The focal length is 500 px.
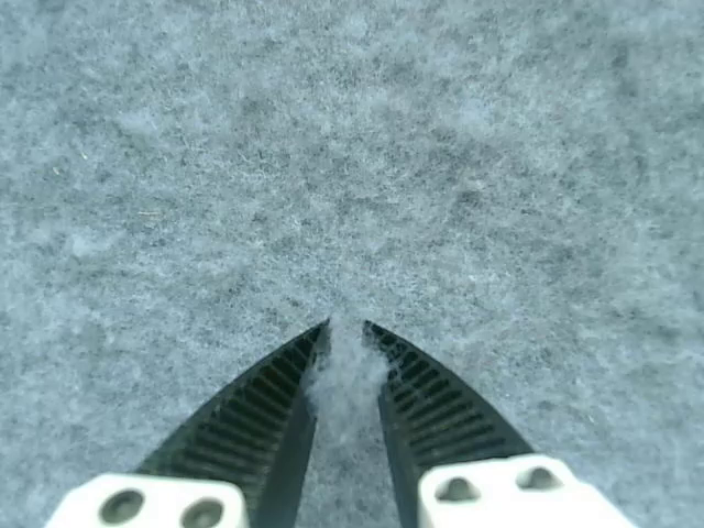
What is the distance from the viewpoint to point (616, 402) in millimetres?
128

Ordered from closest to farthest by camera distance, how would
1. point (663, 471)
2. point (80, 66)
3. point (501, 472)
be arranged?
point (501, 472) → point (663, 471) → point (80, 66)

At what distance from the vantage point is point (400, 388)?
0.108 metres

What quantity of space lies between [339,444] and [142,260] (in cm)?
7.5

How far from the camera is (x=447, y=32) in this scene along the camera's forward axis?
14.0 centimetres

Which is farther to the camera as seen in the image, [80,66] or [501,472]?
[80,66]

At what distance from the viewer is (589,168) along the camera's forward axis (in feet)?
0.438

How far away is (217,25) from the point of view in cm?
14.6

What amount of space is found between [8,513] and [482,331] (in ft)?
0.458

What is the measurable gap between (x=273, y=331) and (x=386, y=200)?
0.156 feet

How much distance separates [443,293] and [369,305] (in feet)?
0.067

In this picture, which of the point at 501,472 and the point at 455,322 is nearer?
the point at 501,472

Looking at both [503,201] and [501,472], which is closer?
[501,472]

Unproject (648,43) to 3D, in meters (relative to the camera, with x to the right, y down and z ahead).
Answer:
(0.081, -0.060, 0.135)

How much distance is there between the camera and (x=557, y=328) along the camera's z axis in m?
0.131

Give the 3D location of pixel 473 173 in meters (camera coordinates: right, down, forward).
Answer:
(0.033, -0.024, 0.136)

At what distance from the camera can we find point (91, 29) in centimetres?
14.9

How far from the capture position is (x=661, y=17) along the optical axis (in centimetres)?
13.5

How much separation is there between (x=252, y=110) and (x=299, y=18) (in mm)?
30

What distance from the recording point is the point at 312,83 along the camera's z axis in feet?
0.465

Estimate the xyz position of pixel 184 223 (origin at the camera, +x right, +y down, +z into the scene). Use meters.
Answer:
(-0.048, -0.011, 0.141)

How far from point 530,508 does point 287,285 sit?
8.4 cm

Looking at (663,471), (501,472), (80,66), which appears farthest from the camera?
(80,66)
